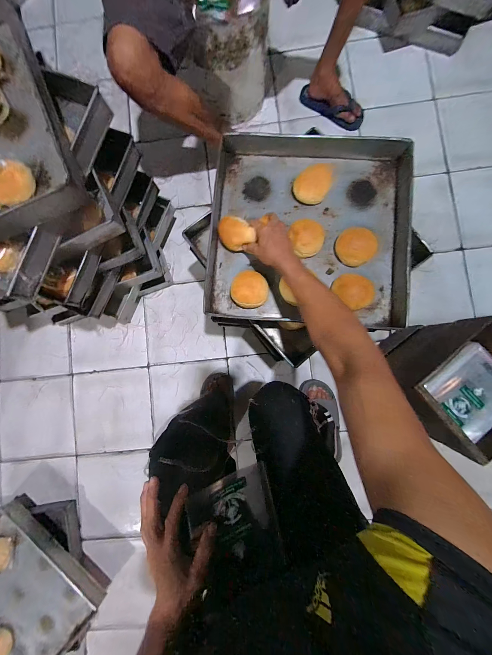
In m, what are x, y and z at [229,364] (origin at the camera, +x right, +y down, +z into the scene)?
(-0.059, 0.137, 0.886)

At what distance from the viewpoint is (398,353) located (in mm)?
738

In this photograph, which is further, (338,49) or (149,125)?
(149,125)

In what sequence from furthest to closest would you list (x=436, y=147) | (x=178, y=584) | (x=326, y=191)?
1. (x=436, y=147)
2. (x=326, y=191)
3. (x=178, y=584)

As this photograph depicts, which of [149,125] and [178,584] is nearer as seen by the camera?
[178,584]

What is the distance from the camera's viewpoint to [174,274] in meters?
0.920

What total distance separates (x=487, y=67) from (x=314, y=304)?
155.0 cm

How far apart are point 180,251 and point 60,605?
128.7 cm

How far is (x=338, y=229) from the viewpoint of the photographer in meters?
0.608

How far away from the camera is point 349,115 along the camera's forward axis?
0.918 metres

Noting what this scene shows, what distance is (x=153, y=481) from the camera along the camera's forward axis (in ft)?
1.198

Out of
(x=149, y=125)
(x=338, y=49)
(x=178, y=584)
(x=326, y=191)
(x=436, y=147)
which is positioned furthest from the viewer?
(x=149, y=125)

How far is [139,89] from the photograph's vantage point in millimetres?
610

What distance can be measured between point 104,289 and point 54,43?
115.9cm

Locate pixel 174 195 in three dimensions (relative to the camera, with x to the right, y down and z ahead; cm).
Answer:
(-27.7, -51.2, 93.2)

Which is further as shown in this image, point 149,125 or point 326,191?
point 149,125

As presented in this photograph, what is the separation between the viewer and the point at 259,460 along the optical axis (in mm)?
460

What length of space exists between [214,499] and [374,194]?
758 mm

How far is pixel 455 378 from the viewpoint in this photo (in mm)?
568

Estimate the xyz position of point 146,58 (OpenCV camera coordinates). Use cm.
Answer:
(-23.7, -64.0, 57.3)

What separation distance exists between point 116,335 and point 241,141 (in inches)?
29.52

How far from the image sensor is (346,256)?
1.920 feet

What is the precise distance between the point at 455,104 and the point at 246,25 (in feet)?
3.678
